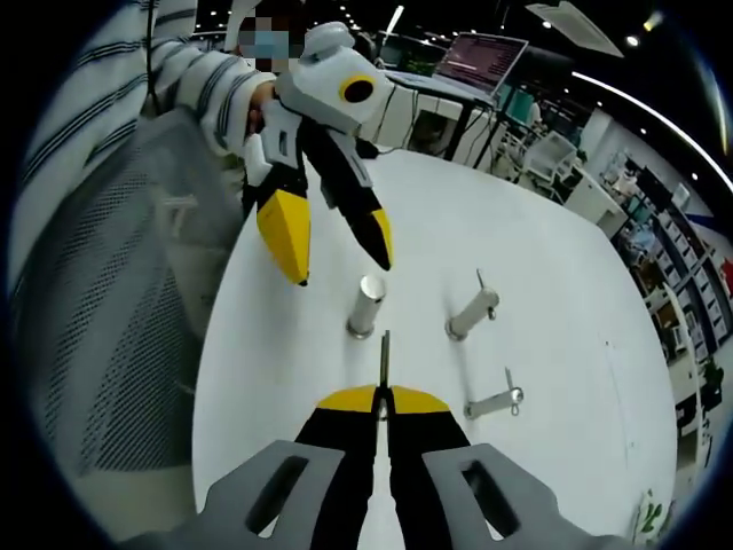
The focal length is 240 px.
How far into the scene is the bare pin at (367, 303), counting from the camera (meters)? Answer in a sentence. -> Relative to the camera, the bare pin at (367, 303) sits at a depth of 0.168 meters.
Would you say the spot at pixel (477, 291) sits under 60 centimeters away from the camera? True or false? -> True.
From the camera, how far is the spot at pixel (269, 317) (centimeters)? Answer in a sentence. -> Measured from the camera, the spot at pixel (269, 317) is 20.1 centimeters away.
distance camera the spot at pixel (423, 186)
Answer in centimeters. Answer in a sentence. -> Relative to the camera, the spot at pixel (423, 186) sits at a depth of 40.5 centimeters.
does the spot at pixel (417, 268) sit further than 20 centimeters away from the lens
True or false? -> True.
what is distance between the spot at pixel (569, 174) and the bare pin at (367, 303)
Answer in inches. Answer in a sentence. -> The actual distance between the spot at pixel (569, 174) and the bare pin at (367, 303) is close to 147.8 inches.
